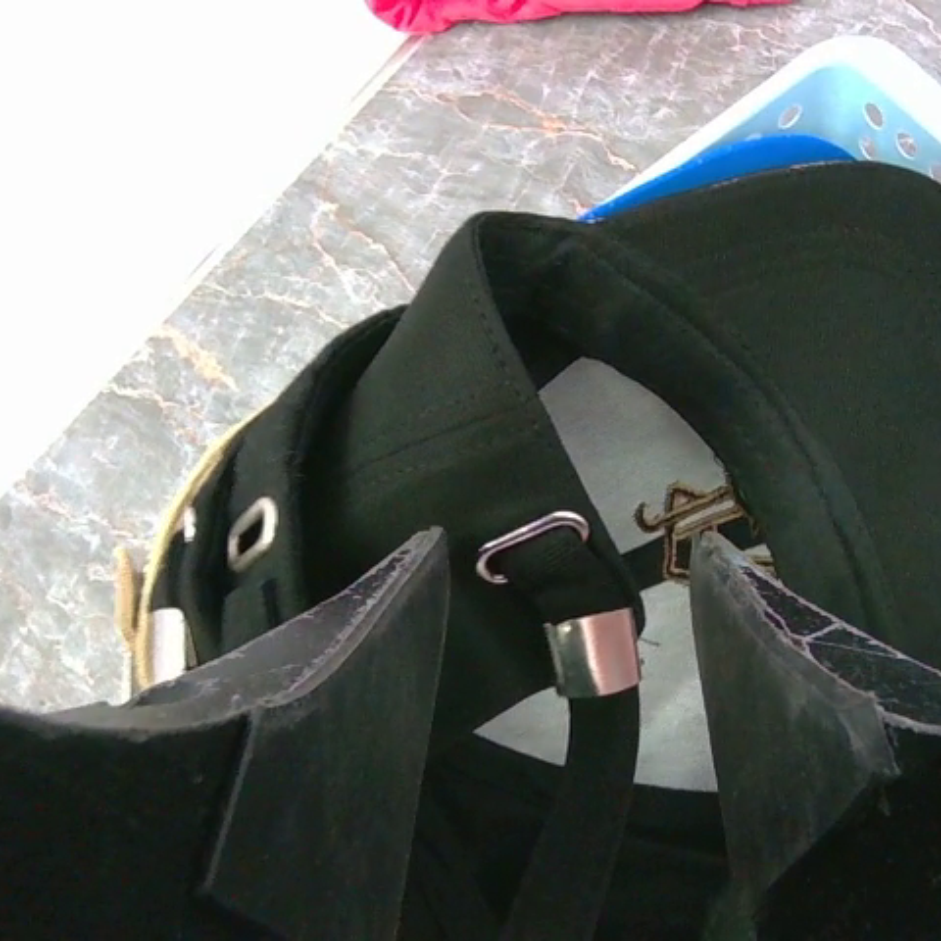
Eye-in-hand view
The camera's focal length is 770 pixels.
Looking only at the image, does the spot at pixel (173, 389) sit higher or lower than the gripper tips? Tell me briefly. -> In the image, the spot at pixel (173, 389) appears higher than the gripper tips.
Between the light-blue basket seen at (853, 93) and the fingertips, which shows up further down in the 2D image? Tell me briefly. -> In the 2D image, the fingertips appear further down.
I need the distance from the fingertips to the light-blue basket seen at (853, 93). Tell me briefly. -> The light-blue basket is 17.5 cm away.
